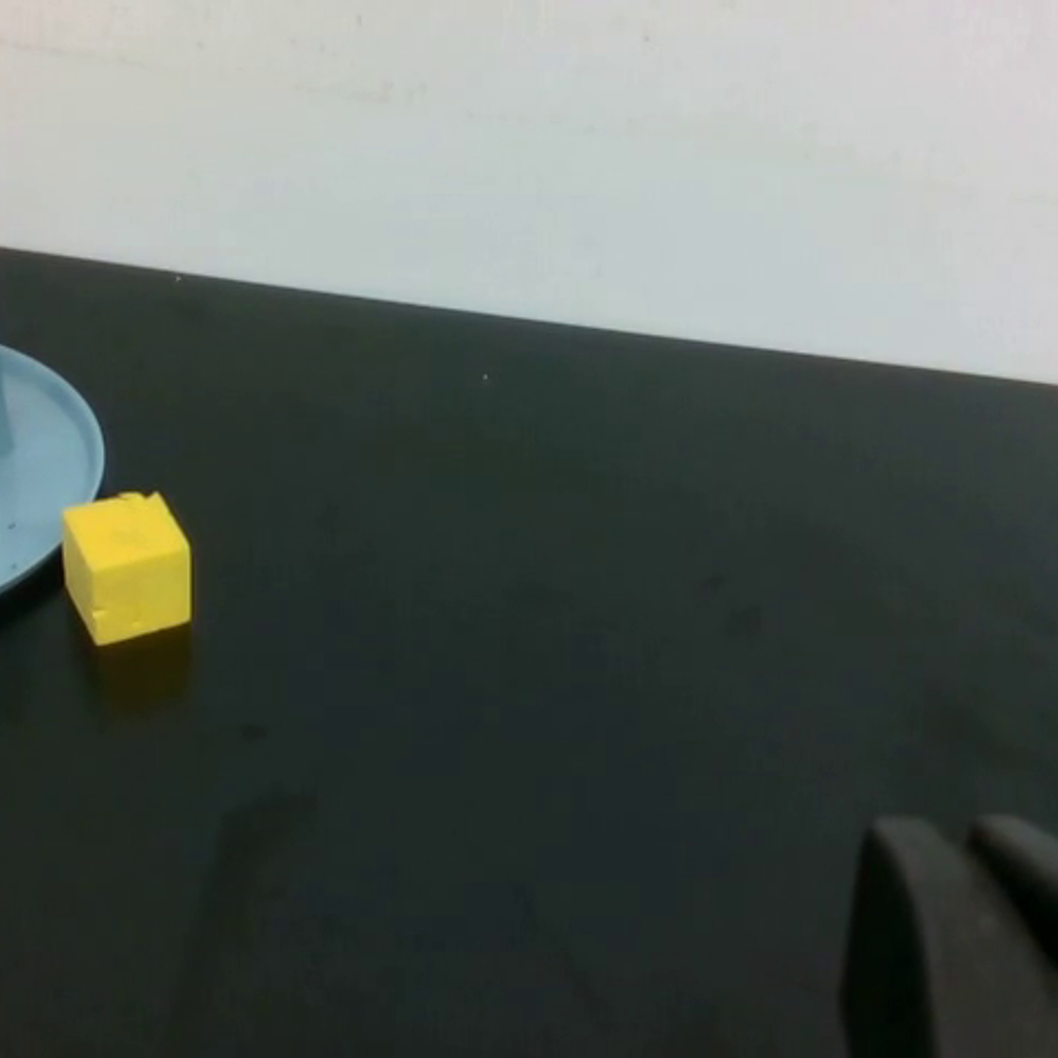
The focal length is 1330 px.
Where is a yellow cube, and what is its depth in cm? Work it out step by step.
Position in the image: (128, 563)
Edge pixels: (110, 498), (145, 632)
Size in pixels = sqrt((145 - 110)^2 + (632 - 498)^2) = 138 px
Real size: about 3.7 cm
Distance = focal length * real size / size in pixels = 1330 * 3.7 / 138 = 35.7 cm
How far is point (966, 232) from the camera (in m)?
0.467
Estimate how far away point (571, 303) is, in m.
0.494
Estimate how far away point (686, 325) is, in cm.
49.6
